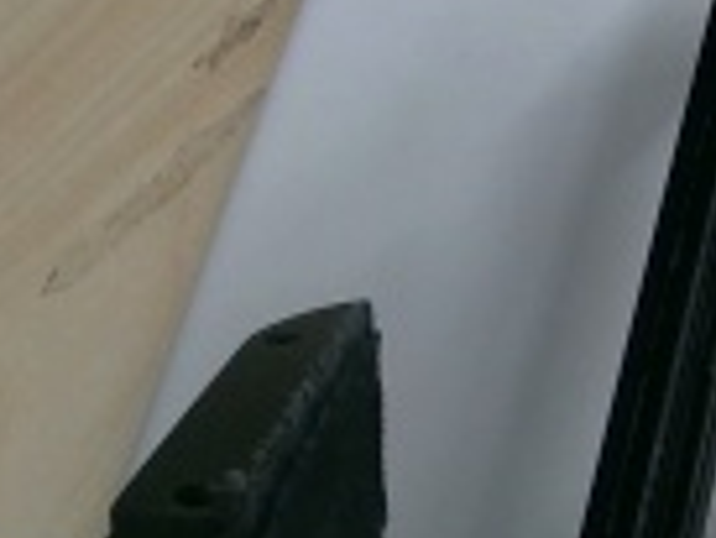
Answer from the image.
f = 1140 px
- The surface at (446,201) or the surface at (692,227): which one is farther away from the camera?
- The surface at (446,201).
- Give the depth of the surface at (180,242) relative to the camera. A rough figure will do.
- 20 cm.
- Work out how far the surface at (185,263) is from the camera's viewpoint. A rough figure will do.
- 20 cm.
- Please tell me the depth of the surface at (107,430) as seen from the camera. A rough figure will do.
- 19 cm.
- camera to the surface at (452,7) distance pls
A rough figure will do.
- 17 cm.
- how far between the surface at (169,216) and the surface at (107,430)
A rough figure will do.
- 4 cm.
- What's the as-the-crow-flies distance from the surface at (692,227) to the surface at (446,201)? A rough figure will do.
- 6 cm.
